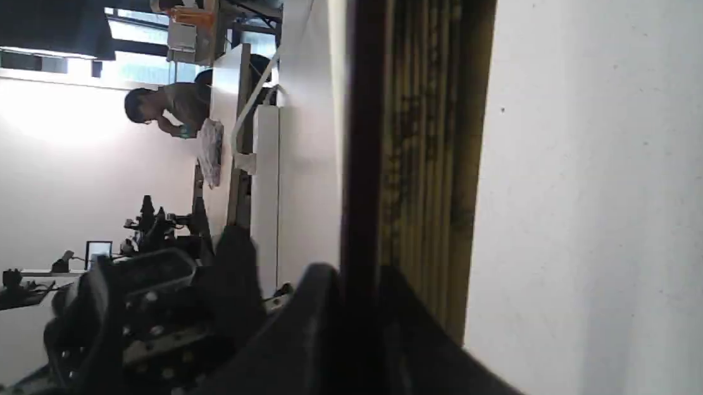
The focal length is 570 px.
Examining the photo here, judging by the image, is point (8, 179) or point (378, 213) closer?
point (378, 213)

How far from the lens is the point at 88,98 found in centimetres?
401.1

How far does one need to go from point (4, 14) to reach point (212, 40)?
129.0 centimetres

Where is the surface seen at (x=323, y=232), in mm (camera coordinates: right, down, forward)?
(-30, 37, 601)

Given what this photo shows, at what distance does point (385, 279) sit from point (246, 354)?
0.034 metres

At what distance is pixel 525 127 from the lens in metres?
0.261

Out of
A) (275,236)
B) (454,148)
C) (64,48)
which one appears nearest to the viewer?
(454,148)

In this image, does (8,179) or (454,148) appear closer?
(454,148)

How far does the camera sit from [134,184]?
3.871m

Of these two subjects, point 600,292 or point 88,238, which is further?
point 88,238

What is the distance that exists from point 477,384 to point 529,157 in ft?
0.653

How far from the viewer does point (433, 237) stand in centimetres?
11.7

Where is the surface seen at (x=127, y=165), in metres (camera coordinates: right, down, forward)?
(-1.508, -0.215, 3.898)

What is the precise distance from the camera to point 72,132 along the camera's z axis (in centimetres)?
389.4

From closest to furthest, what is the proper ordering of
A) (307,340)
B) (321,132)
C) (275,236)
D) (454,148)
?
(307,340), (454,148), (321,132), (275,236)

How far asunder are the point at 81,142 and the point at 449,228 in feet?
13.782

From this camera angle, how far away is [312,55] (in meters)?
0.689

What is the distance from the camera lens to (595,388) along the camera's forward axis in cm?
21.4

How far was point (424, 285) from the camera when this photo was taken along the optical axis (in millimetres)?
120

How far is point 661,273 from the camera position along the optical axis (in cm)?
18.6

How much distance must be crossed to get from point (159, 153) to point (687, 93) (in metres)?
4.074

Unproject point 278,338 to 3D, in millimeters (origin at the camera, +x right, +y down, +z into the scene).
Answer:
(-11, 21, 86)

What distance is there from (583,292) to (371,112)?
0.528ft
